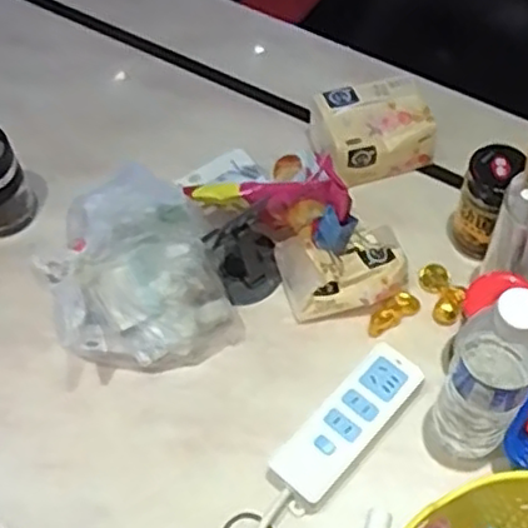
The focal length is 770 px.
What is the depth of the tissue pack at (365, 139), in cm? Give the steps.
Edges: (309, 133), (436, 132)
Actual span ≈ 14.1 cm
Apparent span = √((436 − 309)² + (133 − 132)²) = 127 px
Depth = focal length × actual span / apparent span = 770 × 14.1 / 127 = 85.5 cm
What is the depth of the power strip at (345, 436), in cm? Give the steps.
Edges: (406, 357), (285, 489)
Actual span ≈ 16.0 cm
Apparent span = √((406 − 285)² + (489 − 357)²) = 179 px
Depth = focal length × actual span / apparent span = 770 × 16.0 / 179 = 68.8 cm
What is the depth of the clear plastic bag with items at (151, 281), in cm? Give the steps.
Edges: (123, 169), (192, 365)
Actual span ≈ 19.7 cm
Apparent span = √((192 − 123)² + (365 − 169)²) = 208 px
Depth = focal length × actual span / apparent span = 770 × 19.7 / 208 = 72.9 cm
